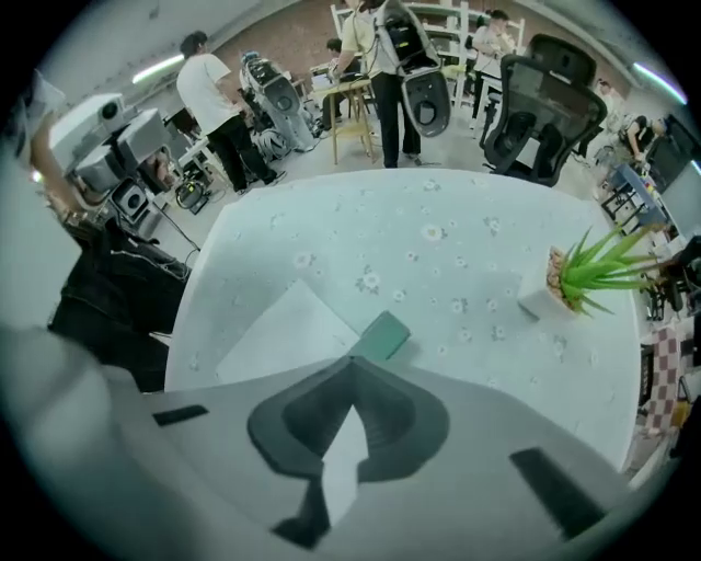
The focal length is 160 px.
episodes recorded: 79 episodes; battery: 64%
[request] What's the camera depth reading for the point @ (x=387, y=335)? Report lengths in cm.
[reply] 11.2
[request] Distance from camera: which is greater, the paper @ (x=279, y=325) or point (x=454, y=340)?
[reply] paper @ (x=279, y=325)
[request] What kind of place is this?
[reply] It looks like a busy indoor lab or workshop with people and equipment around.
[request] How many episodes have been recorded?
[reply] 79 episodes have been recorded.
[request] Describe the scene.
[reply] A gripper is over a table with a pale floral cover, which holds a white sheet, a green object and a potted plant. Behind it are an empty mesh-backed office chair and several people working among equipment. Robot-like machines and cables stand around the room.
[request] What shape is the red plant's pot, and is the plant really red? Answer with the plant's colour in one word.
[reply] Green
